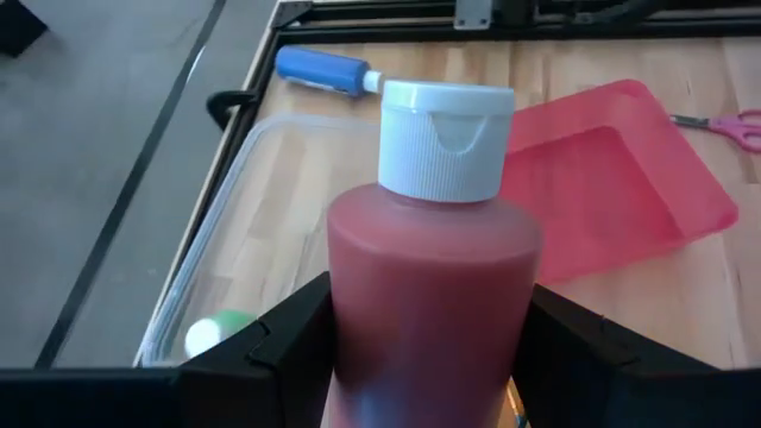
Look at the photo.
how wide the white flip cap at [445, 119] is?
2.6 cm.
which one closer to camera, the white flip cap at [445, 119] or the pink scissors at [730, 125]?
The white flip cap.
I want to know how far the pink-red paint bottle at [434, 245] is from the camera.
7.2 cm.
